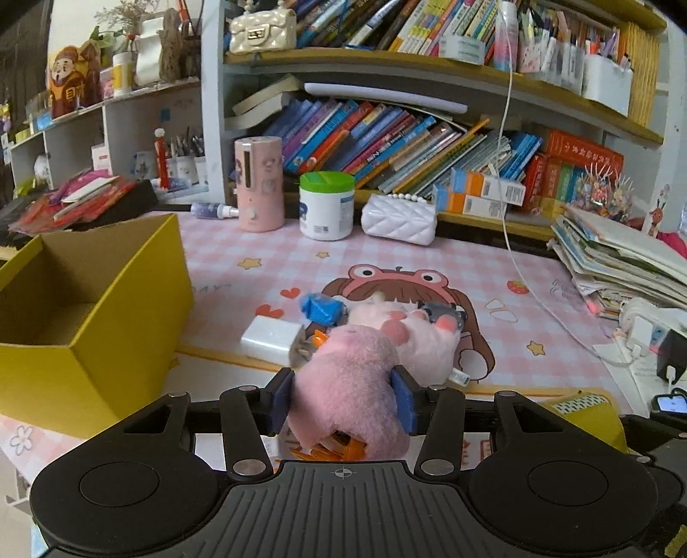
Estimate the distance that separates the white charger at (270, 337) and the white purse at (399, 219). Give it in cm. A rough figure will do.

31

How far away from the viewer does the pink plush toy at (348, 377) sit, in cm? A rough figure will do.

13

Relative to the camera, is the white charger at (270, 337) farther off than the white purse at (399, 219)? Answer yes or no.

no

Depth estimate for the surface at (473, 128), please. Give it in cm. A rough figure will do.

52

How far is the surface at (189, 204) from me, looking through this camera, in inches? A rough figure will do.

27

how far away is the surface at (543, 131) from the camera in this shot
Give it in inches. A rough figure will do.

21

